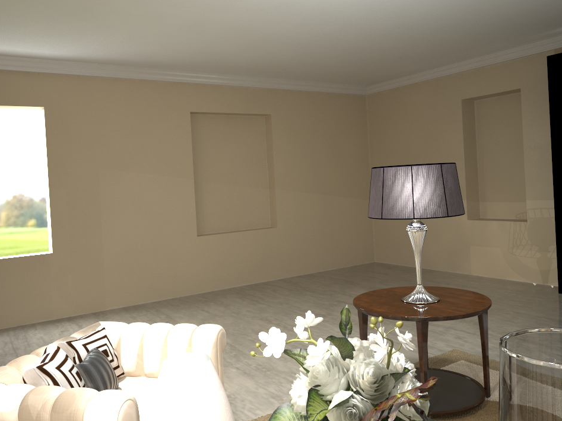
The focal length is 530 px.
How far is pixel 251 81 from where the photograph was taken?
594 cm

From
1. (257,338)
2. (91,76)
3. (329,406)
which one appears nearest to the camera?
(329,406)

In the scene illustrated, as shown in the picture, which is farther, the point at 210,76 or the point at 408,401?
the point at 210,76

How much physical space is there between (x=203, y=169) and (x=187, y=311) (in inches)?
65.3

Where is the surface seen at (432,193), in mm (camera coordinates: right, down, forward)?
(701, -82, 2433)

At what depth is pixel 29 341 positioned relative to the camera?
4.18 metres

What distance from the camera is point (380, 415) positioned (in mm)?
1327

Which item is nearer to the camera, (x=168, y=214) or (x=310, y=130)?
(x=168, y=214)

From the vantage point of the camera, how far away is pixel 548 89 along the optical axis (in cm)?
468

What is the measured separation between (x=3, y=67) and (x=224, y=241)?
107 inches

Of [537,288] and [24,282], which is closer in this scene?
[24,282]

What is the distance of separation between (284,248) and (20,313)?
286 centimetres

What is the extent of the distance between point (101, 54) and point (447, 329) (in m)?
3.70

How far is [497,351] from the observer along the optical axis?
3.36 m

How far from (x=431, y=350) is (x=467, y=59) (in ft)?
11.5

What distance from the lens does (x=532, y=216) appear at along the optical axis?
5198 mm

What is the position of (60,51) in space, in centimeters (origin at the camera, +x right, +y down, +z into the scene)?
(-190, -137, 448)

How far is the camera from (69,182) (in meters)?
4.89

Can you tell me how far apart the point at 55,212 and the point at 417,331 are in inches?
144

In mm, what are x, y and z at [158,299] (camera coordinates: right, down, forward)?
(-1247, 909, 5405)

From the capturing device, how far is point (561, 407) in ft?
2.89

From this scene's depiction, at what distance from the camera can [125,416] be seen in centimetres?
154

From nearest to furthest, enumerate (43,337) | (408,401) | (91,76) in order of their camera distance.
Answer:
1. (408,401)
2. (43,337)
3. (91,76)
